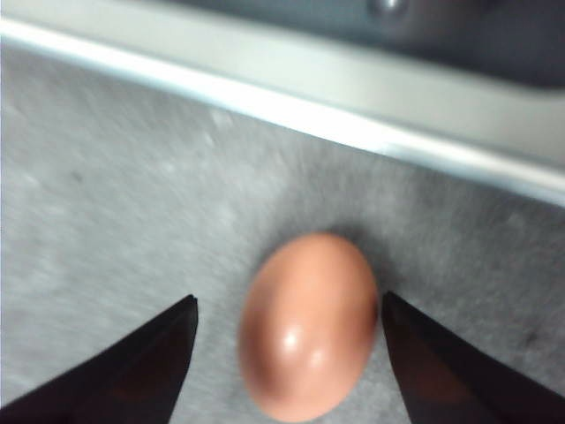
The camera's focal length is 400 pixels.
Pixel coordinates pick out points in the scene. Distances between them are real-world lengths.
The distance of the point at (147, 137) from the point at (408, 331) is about 0.136 meters.
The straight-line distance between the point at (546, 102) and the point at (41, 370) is 0.209 meters.
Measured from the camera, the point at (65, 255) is 0.169 meters away.
